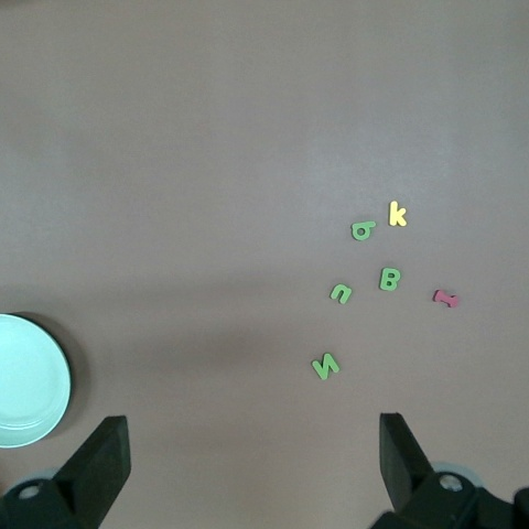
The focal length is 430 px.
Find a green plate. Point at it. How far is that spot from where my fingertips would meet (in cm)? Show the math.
Where the fingertips would meet: at (255, 421), depth ≈ 16.4 cm
Green plate: at (0, 375), depth ≈ 62.7 cm
Forward = object depth − fingertip depth = 62.7 − 16.4 = 46.3 cm
Right of the fingertips ≈ -40.9 cm
Down from the fingertips ≈ 10.2 cm
Distance = √(forward² + right² + down²) = √(46.3² + (-40.9)² + 10.2²) = 62.6 cm
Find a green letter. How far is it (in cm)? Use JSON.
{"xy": [389, 274], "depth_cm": 60.0}
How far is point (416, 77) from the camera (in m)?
0.576
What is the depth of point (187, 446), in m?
0.638
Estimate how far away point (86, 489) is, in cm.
11.7
